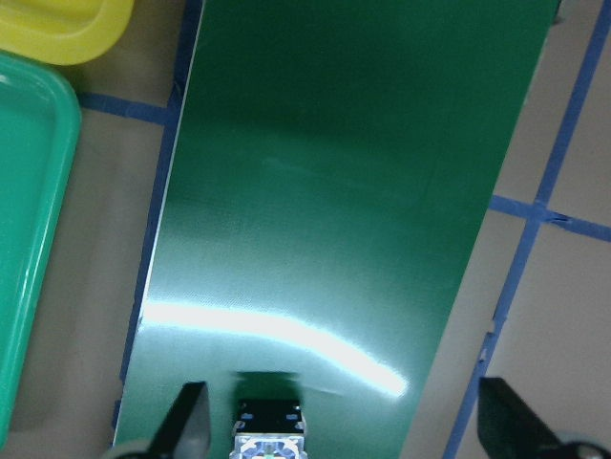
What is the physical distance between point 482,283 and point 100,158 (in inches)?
10.11

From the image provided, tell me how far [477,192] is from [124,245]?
206 millimetres

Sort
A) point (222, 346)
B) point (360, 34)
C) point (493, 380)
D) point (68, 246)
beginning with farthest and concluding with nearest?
point (68, 246)
point (222, 346)
point (360, 34)
point (493, 380)

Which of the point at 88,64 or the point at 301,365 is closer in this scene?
the point at 301,365

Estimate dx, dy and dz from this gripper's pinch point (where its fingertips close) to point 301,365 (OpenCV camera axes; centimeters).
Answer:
(-1.5, 1.2, 6.8)

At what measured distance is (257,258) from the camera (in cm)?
21.3

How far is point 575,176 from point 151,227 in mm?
275

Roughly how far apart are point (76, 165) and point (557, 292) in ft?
1.062

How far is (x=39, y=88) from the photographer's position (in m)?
0.230

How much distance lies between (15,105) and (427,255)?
9.42 inches

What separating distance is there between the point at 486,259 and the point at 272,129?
180mm

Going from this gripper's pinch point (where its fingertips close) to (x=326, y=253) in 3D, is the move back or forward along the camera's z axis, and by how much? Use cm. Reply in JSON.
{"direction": "forward", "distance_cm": 5.5}

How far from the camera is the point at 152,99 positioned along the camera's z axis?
257mm

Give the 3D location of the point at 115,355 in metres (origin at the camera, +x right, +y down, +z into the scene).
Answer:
(-0.126, 0.082, 0.290)

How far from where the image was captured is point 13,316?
25.2 centimetres

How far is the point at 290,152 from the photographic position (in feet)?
0.668

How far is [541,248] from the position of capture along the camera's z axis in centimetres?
30.0

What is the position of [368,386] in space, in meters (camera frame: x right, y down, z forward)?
(0.032, 0.082, 0.232)

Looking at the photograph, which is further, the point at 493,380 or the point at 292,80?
the point at 292,80

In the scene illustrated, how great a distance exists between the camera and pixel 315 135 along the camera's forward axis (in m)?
0.203

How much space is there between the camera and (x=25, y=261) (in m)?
0.247

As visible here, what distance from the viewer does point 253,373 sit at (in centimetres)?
22.7

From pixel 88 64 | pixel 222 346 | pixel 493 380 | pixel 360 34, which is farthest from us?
pixel 88 64

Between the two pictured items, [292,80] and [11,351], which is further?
[11,351]

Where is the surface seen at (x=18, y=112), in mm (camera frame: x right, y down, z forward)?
(-163, -66, 250)

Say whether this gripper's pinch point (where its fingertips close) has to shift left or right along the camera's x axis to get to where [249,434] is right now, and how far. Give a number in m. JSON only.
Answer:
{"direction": "left", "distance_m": 0.040}

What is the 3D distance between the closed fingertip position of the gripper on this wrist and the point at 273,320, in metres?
0.069
